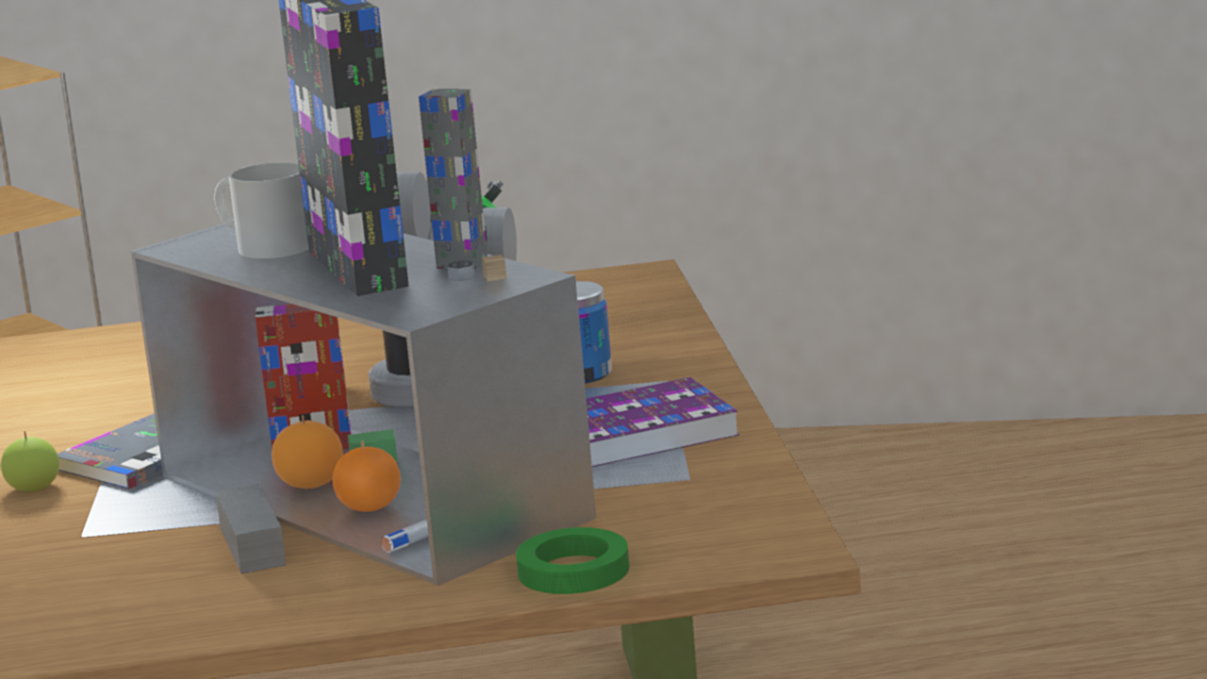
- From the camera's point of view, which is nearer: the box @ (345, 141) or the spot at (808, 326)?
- The box @ (345, 141)
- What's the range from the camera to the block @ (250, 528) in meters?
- ~2.69 m
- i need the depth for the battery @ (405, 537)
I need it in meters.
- ~2.70 m
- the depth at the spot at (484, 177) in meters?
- ~5.54 m
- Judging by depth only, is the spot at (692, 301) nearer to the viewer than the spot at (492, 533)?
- No
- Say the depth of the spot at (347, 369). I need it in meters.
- ~3.30 m
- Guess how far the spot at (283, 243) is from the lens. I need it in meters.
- ~2.82 m
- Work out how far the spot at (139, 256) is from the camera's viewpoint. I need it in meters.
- ~2.88 m
